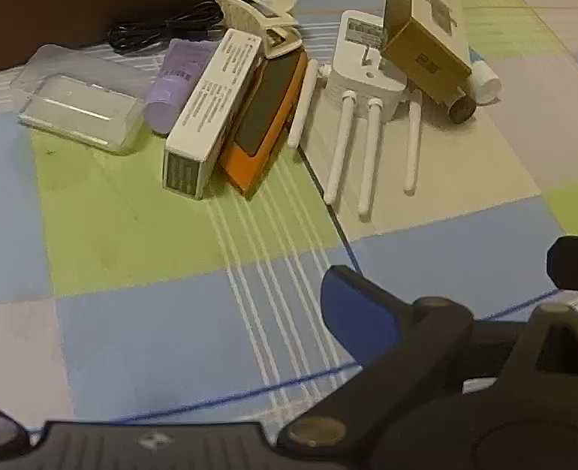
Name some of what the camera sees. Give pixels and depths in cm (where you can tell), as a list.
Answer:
- black cable (161, 30)
- white clip (256, 14): 39.5 cm
- white router (368, 77): 38.6 cm
- long white carton (211, 115): 33.3 cm
- clear plastic case (79, 107)
- gold box (425, 40): 35.5 cm

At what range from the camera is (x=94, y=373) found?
27.3 centimetres

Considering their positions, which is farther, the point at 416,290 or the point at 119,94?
the point at 119,94

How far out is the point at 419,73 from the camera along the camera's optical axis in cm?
37.3

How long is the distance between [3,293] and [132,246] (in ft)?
0.262

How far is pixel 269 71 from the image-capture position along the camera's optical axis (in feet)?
1.289

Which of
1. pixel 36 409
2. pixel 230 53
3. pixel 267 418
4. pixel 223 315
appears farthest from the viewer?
pixel 230 53

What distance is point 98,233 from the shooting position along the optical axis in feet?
1.036

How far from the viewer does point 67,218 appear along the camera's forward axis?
0.315m

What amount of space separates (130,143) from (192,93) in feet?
0.176

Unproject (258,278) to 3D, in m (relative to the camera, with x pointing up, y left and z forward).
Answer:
(-0.025, 0.017, 0.325)

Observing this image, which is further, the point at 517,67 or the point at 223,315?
the point at 517,67

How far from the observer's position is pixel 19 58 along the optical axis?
0.366 metres

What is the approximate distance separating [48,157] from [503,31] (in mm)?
448

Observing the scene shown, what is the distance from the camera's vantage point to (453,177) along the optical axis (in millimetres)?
397

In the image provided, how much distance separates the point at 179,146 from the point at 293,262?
9.7 cm

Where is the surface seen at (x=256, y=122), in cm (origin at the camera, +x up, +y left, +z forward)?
(7.4, 2.1, 36.7)

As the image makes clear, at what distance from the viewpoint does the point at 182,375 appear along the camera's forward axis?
285 millimetres
